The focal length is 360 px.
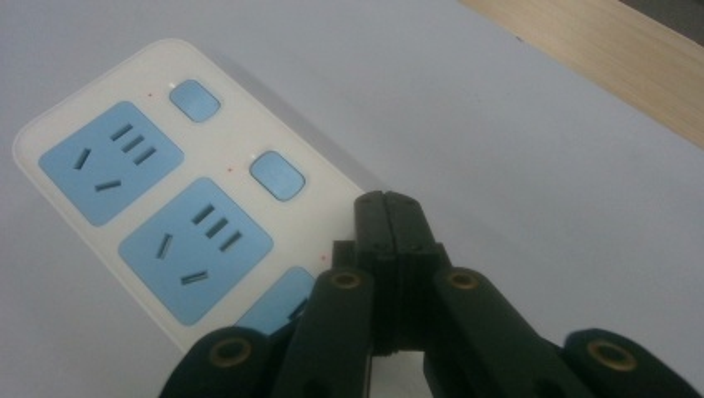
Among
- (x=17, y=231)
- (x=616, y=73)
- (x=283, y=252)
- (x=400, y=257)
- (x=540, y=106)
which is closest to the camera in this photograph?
(x=400, y=257)

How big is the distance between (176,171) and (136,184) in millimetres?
13

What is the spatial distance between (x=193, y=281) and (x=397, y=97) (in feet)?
0.38

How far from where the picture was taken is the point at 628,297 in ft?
0.46

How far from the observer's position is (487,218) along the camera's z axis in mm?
148

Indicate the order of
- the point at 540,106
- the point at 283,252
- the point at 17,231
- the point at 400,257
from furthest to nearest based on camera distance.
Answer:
the point at 540,106, the point at 17,231, the point at 283,252, the point at 400,257

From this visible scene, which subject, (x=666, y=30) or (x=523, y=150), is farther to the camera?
(x=666, y=30)

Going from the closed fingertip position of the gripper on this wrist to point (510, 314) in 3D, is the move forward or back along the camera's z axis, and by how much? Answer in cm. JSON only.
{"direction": "back", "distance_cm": 5.0}

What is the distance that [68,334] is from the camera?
0.12 meters

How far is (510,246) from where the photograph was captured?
144mm

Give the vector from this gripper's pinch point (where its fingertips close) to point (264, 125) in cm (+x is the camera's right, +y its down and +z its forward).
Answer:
(-3.8, -3.4, 1.1)

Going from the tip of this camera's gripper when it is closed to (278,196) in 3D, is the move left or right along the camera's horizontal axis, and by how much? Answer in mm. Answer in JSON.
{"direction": "left", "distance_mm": 32}

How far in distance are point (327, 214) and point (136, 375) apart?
0.09m

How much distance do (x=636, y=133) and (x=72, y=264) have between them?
0.24 meters

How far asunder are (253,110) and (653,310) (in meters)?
0.17

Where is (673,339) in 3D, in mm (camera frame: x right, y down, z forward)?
(123, 53, 136)

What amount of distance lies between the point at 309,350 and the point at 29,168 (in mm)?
116

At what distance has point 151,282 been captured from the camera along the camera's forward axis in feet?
0.34

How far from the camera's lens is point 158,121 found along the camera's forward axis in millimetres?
121

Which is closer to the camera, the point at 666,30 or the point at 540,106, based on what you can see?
the point at 540,106

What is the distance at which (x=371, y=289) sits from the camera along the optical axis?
6.9 cm

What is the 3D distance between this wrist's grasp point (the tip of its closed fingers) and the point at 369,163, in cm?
4.7

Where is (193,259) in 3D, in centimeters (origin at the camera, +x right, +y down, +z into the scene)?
(-4.6, 1.8, 10.6)

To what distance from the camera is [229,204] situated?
0.11 m

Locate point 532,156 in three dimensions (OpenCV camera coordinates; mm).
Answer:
(81, -19, 159)

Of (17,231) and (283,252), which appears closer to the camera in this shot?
(283,252)

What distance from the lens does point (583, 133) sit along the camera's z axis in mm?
165
